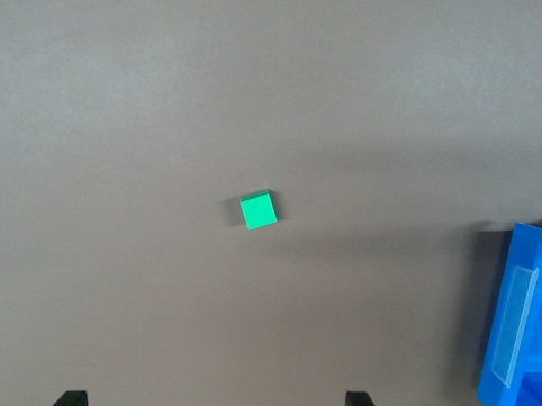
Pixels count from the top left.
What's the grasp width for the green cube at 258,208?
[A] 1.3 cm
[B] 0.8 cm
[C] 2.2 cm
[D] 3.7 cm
[D] 3.7 cm
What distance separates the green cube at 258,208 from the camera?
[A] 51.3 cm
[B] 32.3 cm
[A] 51.3 cm
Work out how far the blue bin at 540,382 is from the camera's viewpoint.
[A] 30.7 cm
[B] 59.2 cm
[B] 59.2 cm
